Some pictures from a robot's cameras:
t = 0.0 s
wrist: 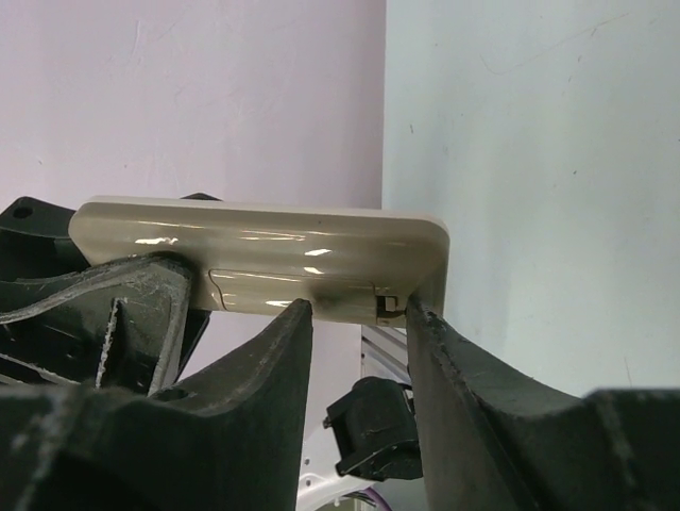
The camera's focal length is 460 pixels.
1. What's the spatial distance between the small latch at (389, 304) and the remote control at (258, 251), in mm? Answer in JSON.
{"estimate_mm": 45}
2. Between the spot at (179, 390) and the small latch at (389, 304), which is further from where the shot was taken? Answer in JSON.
{"estimate": "small latch at (389, 304)"}
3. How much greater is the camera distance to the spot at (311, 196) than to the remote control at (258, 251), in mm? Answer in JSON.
{"estimate_mm": 571}
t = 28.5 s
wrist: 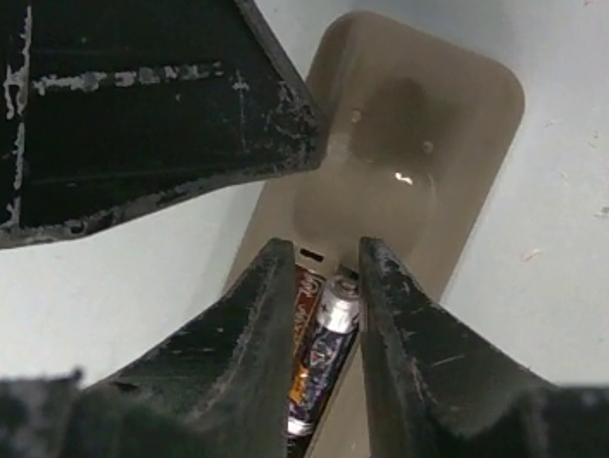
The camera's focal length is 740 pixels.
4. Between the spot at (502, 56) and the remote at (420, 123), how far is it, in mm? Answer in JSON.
{"estimate_mm": 36}
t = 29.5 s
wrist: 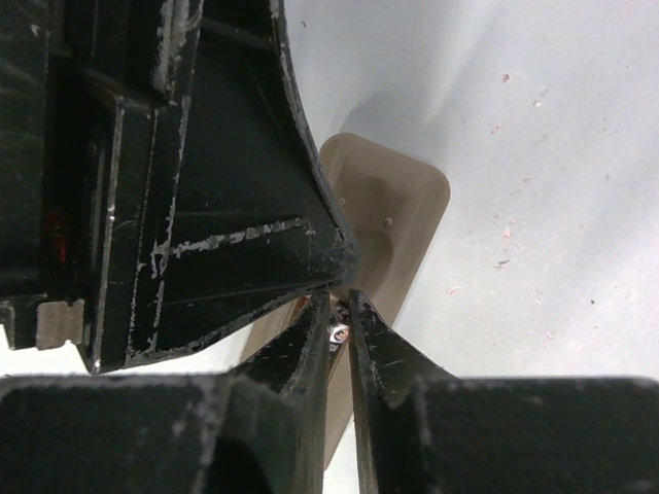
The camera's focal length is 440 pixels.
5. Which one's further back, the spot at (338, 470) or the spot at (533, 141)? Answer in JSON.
{"estimate": "spot at (338, 470)"}
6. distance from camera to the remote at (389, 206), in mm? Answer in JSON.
{"estimate_mm": 154}
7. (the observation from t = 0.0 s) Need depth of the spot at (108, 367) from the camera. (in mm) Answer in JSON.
{"estimate_mm": 180}
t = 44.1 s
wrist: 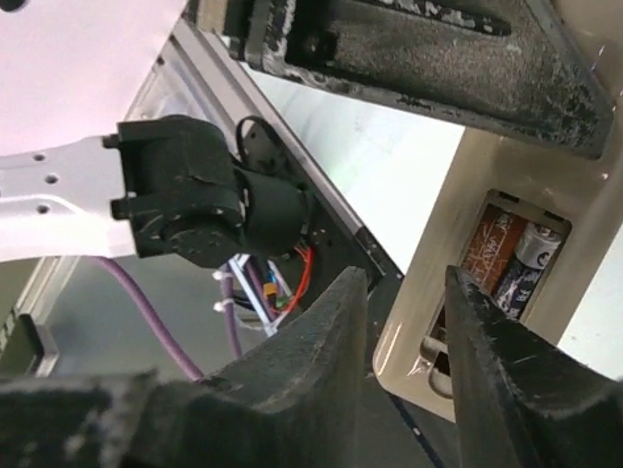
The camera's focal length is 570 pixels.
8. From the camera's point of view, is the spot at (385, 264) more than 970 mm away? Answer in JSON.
{"estimate": false}
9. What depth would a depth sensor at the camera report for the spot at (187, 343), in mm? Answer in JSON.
{"estimate_mm": 563}
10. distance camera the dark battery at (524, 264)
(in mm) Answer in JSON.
{"estimate_mm": 142}
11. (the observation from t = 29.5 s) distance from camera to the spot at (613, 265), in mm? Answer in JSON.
{"estimate_mm": 157}
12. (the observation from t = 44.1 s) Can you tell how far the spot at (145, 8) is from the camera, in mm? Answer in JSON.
{"estimate_mm": 631}
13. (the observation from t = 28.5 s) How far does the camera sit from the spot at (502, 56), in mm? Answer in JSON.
{"estimate_mm": 173}
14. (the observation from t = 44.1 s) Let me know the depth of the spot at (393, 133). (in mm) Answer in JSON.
{"estimate_mm": 413}
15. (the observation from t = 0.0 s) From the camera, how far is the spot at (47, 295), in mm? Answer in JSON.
{"estimate_mm": 174}
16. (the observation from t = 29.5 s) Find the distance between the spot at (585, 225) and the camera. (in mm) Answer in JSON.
{"estimate_mm": 157}
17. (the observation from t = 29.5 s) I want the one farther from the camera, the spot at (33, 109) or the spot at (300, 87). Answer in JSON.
{"estimate": "spot at (300, 87)"}
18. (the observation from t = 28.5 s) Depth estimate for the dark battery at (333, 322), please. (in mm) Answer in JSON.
{"estimate_mm": 163}
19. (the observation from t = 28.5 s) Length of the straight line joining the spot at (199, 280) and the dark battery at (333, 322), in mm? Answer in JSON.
{"estimate_mm": 55}
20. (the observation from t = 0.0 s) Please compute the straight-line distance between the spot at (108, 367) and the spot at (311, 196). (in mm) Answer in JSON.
{"estimate_mm": 554}
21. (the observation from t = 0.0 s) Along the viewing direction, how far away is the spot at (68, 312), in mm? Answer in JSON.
{"estimate_mm": 180}
